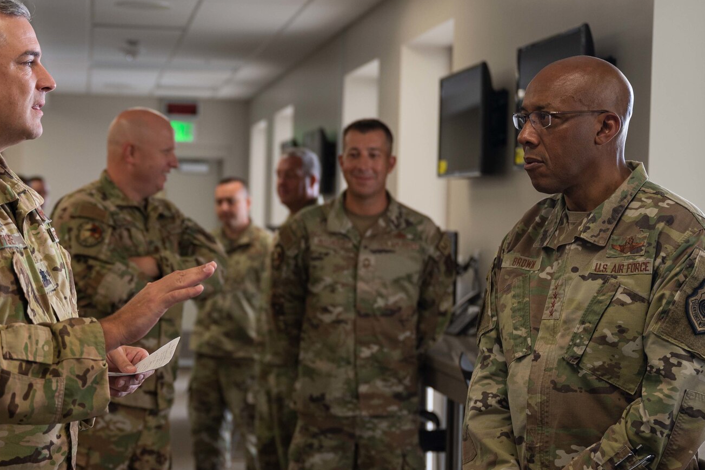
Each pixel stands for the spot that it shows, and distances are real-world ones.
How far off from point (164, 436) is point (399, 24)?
3.28 meters

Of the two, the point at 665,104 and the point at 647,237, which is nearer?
the point at 647,237

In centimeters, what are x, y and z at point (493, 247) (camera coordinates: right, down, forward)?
(64, 6, 398)

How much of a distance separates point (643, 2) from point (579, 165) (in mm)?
1294

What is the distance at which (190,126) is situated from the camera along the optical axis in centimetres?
1053

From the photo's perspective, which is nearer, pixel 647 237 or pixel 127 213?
pixel 647 237

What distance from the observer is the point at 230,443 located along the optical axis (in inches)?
259

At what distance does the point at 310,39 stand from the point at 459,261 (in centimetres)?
331

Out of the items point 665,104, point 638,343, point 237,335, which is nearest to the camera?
point 638,343

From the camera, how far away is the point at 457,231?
4.42 meters

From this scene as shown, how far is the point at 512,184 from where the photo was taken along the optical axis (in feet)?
12.4

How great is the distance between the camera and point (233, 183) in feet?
17.3

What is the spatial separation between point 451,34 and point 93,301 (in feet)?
9.58

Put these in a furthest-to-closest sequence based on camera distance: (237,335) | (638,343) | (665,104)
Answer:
(237,335), (665,104), (638,343)

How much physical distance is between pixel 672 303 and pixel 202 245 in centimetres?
193

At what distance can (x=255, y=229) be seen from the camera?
5368mm

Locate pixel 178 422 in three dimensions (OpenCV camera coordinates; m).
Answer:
(-1.48, 1.59, 7.21)

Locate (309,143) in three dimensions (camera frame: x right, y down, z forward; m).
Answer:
(-0.36, -0.77, 7.25)

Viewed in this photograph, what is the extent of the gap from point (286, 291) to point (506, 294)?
1404mm

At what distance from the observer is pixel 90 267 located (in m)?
2.80

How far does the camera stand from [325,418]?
2.99 m

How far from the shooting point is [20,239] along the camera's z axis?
1475 millimetres

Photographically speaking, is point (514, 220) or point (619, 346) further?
point (514, 220)
